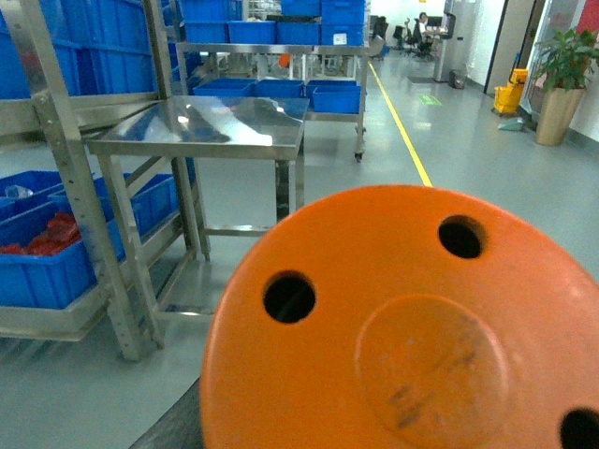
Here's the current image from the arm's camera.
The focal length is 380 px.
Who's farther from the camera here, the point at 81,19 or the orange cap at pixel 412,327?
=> The point at 81,19 is farther.
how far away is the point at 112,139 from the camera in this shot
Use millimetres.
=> Looks like 968 mm.
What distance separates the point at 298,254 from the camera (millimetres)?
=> Maybe 80 mm.
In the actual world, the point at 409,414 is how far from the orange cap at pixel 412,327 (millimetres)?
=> About 15 mm apart.
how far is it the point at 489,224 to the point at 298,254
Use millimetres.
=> It's about 42 mm.
